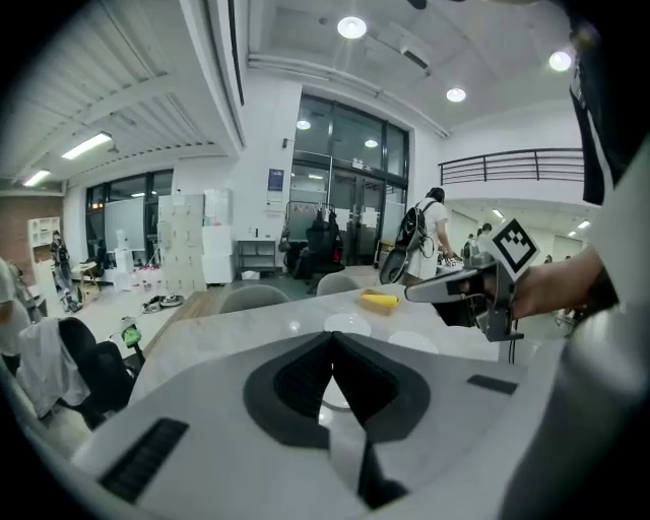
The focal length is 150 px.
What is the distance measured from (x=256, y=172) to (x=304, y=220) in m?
1.40

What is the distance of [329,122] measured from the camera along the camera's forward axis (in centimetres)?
305.6

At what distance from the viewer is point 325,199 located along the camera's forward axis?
346.1cm

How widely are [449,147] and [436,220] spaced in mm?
4658

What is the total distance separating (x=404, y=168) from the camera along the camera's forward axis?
3.93m

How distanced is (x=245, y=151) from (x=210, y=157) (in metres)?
0.69

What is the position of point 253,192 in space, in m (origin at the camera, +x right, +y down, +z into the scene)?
(-1.456, -1.263, 2.684)

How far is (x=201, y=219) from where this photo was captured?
2153mm

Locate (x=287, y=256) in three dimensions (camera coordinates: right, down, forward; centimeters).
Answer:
(-83.7, -1.7, 312.1)

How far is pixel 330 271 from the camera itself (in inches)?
89.58

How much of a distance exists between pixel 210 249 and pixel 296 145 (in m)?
2.77

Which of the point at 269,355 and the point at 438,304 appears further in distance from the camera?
the point at 438,304

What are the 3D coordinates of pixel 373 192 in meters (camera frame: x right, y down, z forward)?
(1.193, -1.726, 3.818)

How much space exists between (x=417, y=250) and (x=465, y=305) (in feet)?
4.46

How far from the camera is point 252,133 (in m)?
2.41

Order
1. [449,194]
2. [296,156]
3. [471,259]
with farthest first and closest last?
[449,194], [296,156], [471,259]

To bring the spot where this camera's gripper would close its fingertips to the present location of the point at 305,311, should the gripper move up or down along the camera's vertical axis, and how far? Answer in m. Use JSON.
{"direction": "down", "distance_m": 0.158}

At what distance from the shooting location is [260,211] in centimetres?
280.9

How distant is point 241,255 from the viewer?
107.79 inches

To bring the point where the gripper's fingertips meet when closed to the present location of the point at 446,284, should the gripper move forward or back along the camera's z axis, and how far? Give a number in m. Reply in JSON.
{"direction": "forward", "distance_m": 0.057}

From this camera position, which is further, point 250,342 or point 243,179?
point 243,179

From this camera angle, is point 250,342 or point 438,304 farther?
point 250,342

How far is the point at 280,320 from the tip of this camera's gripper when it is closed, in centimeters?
46.4

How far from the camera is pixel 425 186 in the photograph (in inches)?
150.97

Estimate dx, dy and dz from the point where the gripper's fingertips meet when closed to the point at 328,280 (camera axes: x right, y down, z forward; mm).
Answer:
(-7, 75, 717)

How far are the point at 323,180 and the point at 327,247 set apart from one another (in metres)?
1.75

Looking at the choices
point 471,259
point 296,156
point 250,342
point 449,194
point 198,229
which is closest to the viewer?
point 471,259
